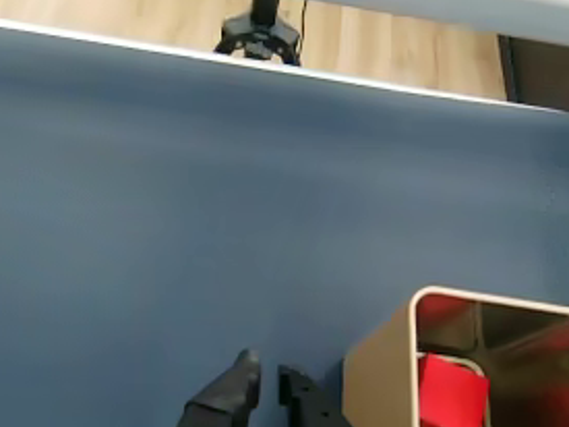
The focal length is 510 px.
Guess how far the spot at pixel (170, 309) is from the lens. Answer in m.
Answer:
0.263
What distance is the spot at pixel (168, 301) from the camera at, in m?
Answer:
0.264
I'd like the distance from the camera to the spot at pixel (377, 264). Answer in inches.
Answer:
11.5
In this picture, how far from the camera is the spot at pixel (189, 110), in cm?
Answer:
32.0
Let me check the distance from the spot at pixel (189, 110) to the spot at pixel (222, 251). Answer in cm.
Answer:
9.6
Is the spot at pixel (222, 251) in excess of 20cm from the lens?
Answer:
yes
